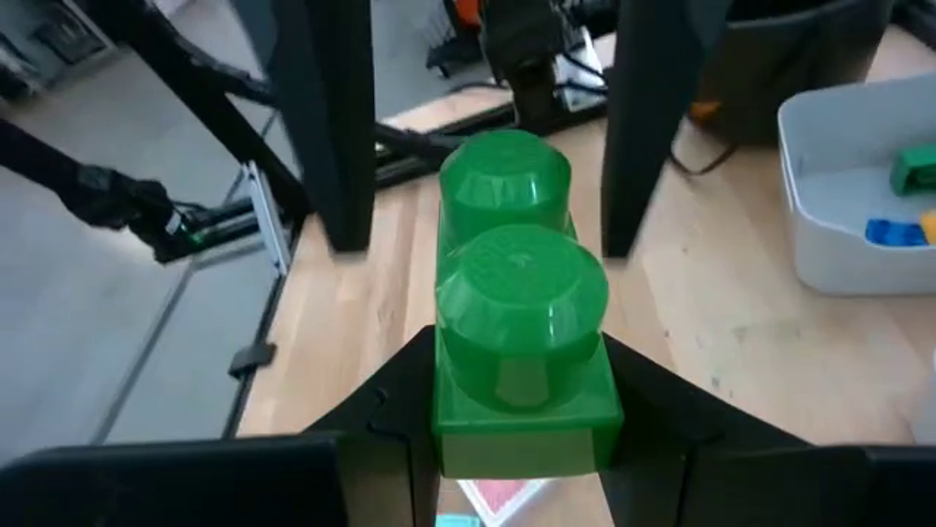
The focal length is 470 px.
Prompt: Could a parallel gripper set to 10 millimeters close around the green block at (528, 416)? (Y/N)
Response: N

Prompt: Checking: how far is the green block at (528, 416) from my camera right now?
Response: 7 centimeters

